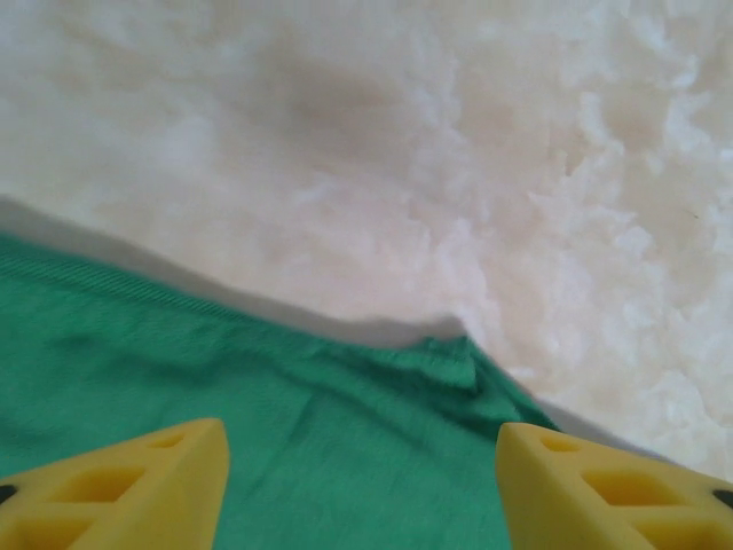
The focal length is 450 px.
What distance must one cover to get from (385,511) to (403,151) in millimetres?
143

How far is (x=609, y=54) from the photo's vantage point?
21.0cm

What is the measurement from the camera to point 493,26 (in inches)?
7.68

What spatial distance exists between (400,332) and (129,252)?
4.18 inches

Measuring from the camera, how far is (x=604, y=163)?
0.209m

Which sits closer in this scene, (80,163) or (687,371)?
(80,163)

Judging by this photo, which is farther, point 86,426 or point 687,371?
point 687,371

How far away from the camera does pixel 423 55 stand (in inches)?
7.36

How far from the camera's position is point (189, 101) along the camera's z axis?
165mm

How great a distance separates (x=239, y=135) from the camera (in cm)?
16.9

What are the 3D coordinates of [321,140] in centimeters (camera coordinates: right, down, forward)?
(-1.5, -5.4, 17.7)

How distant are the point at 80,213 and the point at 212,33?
0.267 ft

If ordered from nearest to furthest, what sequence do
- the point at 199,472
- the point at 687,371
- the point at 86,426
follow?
1. the point at 199,472
2. the point at 86,426
3. the point at 687,371

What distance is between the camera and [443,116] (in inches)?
7.46

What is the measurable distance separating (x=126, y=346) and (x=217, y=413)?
39mm

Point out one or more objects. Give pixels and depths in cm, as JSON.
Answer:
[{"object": "cloth", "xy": [286, 435], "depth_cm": 16.6}]

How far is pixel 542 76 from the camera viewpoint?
0.201m

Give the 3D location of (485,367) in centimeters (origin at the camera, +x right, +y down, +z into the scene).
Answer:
(5.4, 3.8, 19.1)
